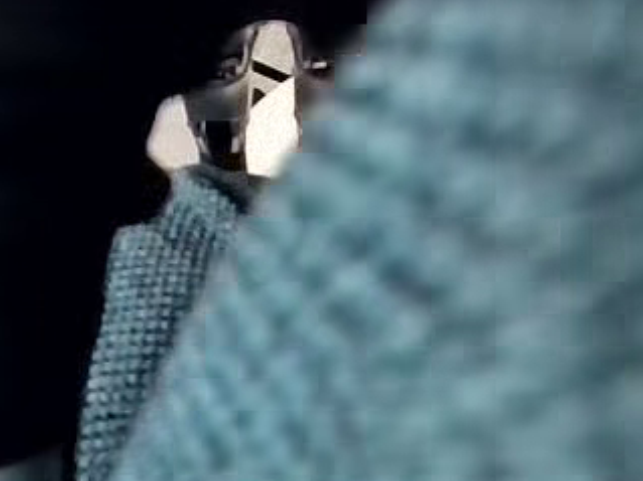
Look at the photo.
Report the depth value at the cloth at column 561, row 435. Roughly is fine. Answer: 5 cm
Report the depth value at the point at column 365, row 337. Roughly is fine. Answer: 7 cm
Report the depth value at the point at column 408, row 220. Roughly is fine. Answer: 7 cm
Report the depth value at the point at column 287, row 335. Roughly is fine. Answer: 7 cm
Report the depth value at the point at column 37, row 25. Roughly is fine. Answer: 5 cm
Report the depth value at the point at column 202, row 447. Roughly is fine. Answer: 6 cm
